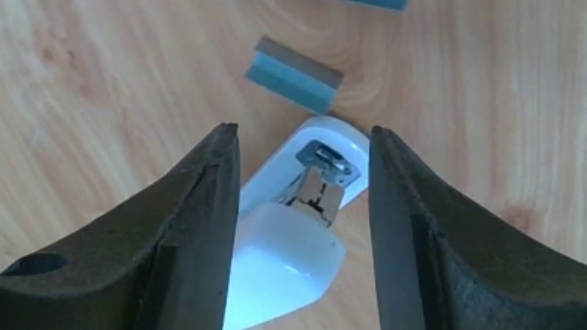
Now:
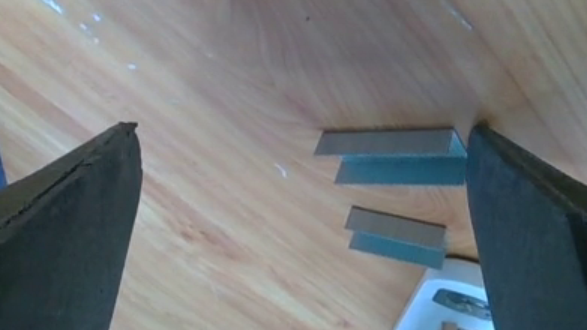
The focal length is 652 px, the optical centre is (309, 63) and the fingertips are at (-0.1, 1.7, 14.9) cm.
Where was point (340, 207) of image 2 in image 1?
[249, 37]
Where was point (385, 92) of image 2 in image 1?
out of view
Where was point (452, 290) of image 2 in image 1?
[324, 143]
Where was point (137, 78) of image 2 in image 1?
out of view
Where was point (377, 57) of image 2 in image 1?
out of view
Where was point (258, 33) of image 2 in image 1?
out of view
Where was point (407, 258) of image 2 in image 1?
[295, 99]
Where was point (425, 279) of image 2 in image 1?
[303, 126]
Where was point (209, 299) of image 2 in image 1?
[19, 153]
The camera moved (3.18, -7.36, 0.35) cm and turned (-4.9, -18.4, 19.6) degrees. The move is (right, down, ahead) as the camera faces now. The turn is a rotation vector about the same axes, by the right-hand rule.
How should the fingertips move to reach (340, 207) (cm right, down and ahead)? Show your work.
In image 1: (249, 37)
Lens distortion: small
With the camera's turn undone = (249, 37) rotated by (4.9, 18.4, -19.6) degrees = (442, -34)
Parallax in y = -34 - 207 = -241 px
Pixels from centre = -34 - 63 = -97 px
Depth = (focal length * move down - pixels from centre * move ahead) / parallax = (652 * (-7.36) - (-97) * 0.35) / (-241) = (-4798.72 - (-33.95)) / (-241) = -4764.77 / (-241) = 19.8 cm
Right of the camera = (x - centre x) * depth / focal length = (340 - 309) * 19.8 / 652 = 0.9 cm
Down from the camera = (y - centre y) * depth / focal length = (207 - 63) * 19.8 / 652 = 4.4 cm
Offset = (right, down, depth) - fingertips = (0.9, 4.4, 19.8) - (-0.1, 1.7, 14.9) = (1.0, 2.7, 4.9) cm
Between the fingers? no
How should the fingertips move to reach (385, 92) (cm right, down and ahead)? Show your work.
In image 1: out of view, so can't triangulate
Depth by eye ≈ 14.8 cm
Right of the camera = (x - centre x) * depth / focal length = (385 - 309) * 14.8 / 652 = 1.7 cm
Down from the camera = (y - centre y) * depth / focal length = (92 - 63) * 14.8 / 652 = 0.7 cm
Offset = (right, down, depth) - fingertips = (1.7, 0.7, 14.8) - (-0.1, 1.7, 14.9) = (1.8, -1.0, -0.1) cm
Between the fingers? maybe
